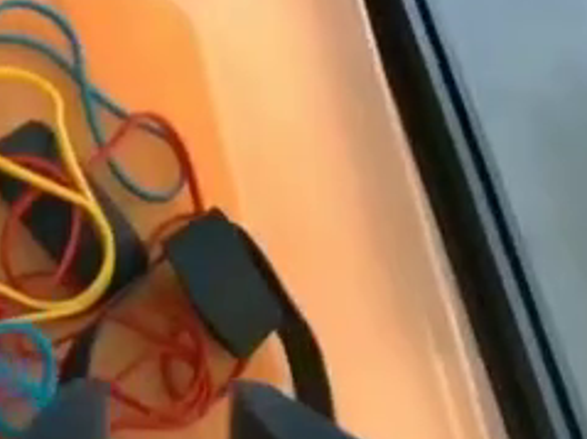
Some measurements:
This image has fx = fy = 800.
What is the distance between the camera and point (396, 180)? 26.1 cm
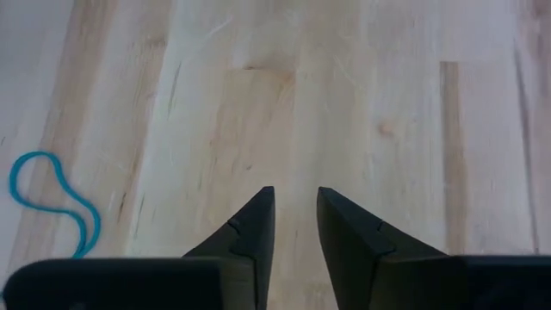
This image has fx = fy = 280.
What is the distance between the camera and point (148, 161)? 17.2 cm
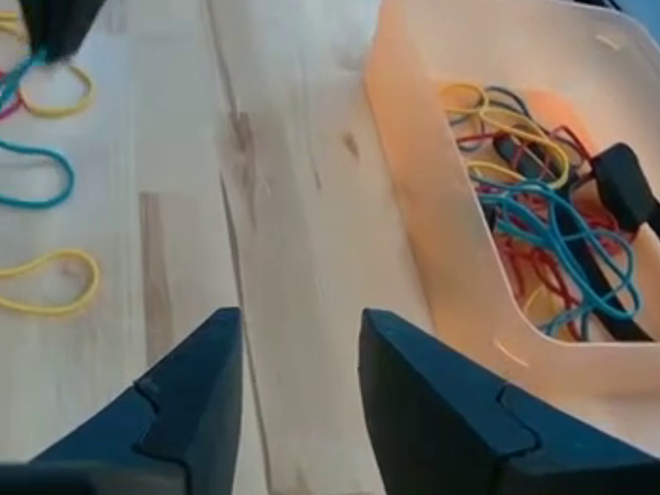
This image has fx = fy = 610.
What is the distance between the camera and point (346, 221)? 33.5 cm
